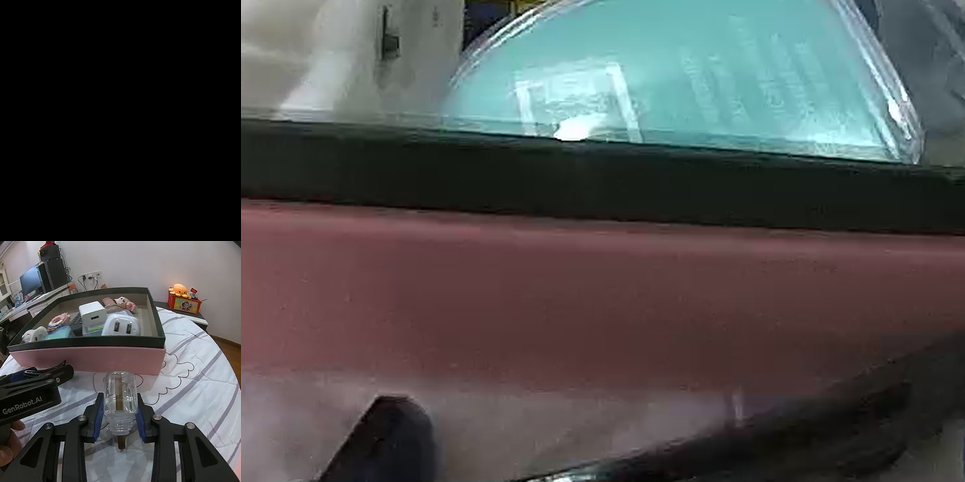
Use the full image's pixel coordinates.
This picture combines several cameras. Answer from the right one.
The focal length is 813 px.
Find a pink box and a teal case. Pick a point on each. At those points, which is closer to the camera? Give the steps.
Pink box: pixel (582, 270), depth ≈ 9.4 cm
Teal case: pixel (700, 74), depth ≈ 11.9 cm
Depths: 9.4 < 11.9
Answer: pink box
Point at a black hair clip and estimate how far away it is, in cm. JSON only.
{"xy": [713, 461], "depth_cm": 10.2}
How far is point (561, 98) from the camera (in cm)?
11.5
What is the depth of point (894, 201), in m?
0.090
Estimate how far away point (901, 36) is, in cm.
15.0
